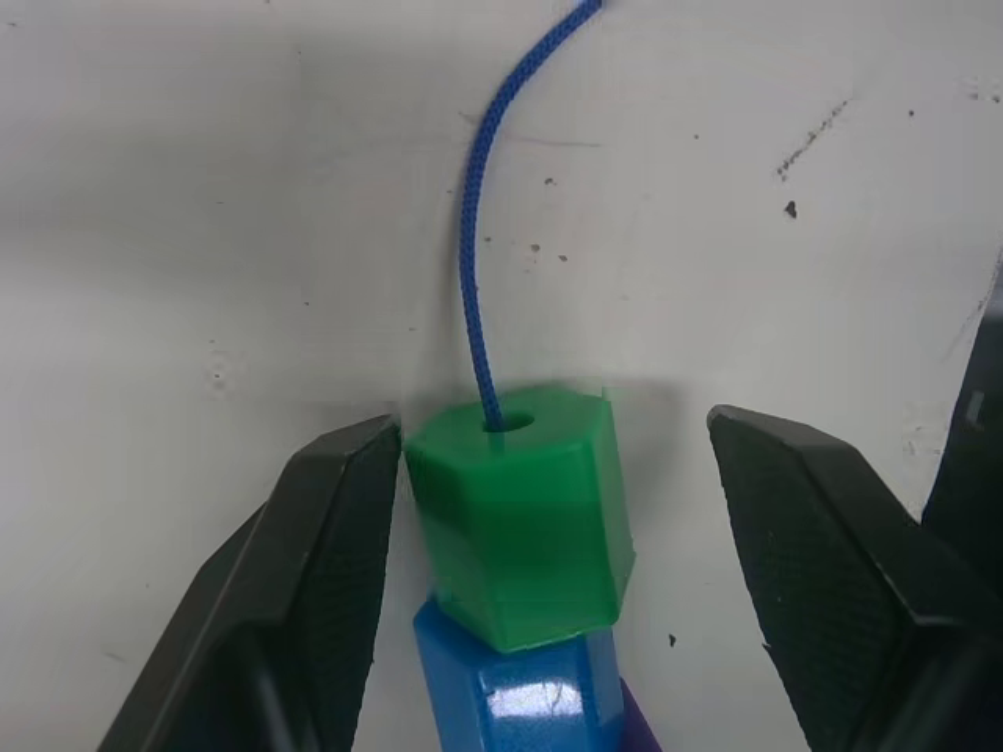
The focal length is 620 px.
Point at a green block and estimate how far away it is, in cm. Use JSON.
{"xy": [521, 505], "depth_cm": 8.1}
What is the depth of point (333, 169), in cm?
9.7
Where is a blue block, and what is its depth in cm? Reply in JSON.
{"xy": [552, 697], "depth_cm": 9.2}
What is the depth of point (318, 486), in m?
0.070
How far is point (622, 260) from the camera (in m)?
0.104
